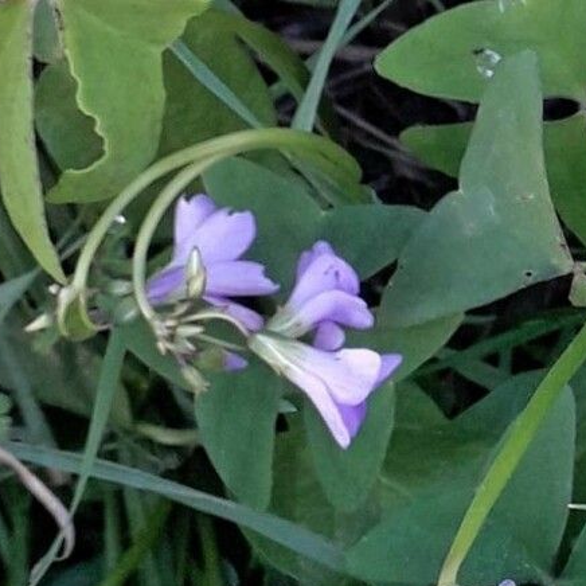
As the crow flies, the oxalis leaf at pixel (485,213) to the green stem at pixel (528,432) is thirty-seven millimetres.
The blade of grass at pixel (90,448) and the flower cluster at pixel (286,328) are forty-eight millimetres apart.
In this image, pixel (59,434) is behind the oxalis leaf at pixel (485,213) by roughly seventy-six millimetres.
From where the picture was taken, the green stem at pixel (528,432) is about three hundred twenty-four millimetres away.
Pixel (551,461) lies at a distance from pixel (117,59) of about ninety-one millimetres.
